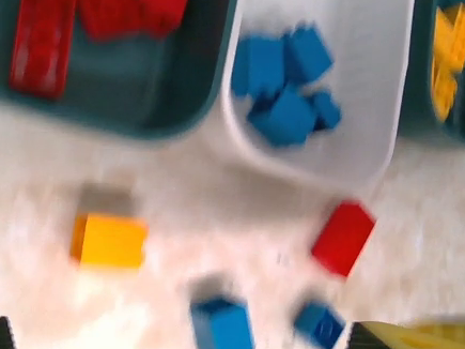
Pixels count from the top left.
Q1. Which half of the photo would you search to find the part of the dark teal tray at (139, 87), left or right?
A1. Left

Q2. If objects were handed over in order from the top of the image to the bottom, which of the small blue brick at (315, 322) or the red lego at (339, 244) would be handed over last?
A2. The small blue brick

